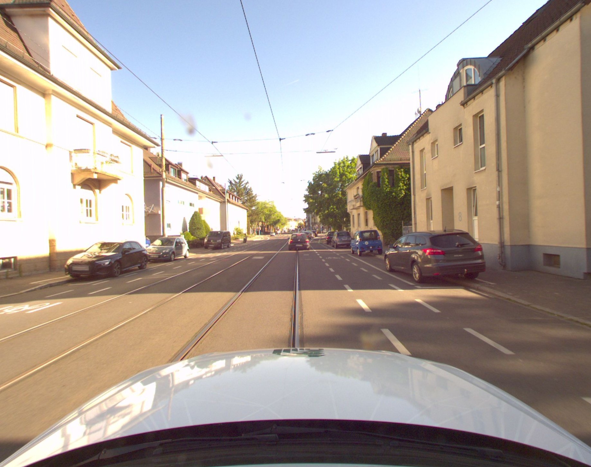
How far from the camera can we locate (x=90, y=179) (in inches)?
655

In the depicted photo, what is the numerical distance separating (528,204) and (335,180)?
1351 inches

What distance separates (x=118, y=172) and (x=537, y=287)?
1916cm

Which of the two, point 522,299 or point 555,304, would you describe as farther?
point 522,299

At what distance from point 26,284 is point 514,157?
17.3 meters

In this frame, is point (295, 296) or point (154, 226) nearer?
point (295, 296)

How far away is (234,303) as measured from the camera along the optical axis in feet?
22.5

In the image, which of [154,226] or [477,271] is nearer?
[477,271]

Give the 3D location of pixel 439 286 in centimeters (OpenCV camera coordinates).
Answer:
(384, 140, 841)

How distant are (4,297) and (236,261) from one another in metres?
9.14

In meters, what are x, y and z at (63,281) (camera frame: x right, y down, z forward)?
(-8.73, 1.78, 11.71)

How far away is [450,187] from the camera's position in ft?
47.0

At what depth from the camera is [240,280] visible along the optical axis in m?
9.96

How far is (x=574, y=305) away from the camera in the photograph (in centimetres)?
600

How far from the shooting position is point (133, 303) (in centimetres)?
709

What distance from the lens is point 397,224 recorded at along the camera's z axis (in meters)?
26.2

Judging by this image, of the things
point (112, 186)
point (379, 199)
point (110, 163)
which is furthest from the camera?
point (379, 199)

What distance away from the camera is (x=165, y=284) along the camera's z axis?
31.7 feet

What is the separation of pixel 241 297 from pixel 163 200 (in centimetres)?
2670

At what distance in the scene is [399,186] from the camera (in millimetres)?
25785

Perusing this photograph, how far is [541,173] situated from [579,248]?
2529 mm

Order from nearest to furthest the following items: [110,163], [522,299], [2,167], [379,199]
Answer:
[522,299]
[2,167]
[110,163]
[379,199]

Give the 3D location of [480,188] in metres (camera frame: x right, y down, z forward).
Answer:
(6.94, -1.67, 11.74)
